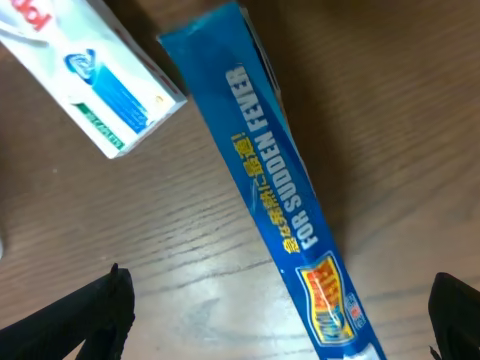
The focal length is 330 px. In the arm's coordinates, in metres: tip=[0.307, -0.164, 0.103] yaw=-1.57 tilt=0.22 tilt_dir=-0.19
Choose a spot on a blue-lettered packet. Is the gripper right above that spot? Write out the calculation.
Blue-lettered packet: pixel (331, 318)
Going straight down, the gripper lands at: (279, 275)
Error right in the image ≈ 0.018 m
Error up in the image ≈ -0.015 m
Image right, in the arm's axes = (cos(yaw), sin(yaw)) = (cos(-1.57), sin(-1.57)) = (0.001, -1.000)
Image up, in the arm's axes = (-sin(yaw), cos(yaw)) = (1.000, 0.001)
Move = error right · image right + error up · image up = 0.018 · (0.001, -1.000) + (-0.015) · (1.000, 0.001) = (-0.015, -0.018) m
Target = tip + move = (0.307, -0.164) + (-0.015, -0.018) = (0.292, -0.182) m
Length of the move = √((-0.015)² + (-0.018)²) = 0.023 m
Lined up (within 0.02 m)? 0.023 ≥ 0.02, so no
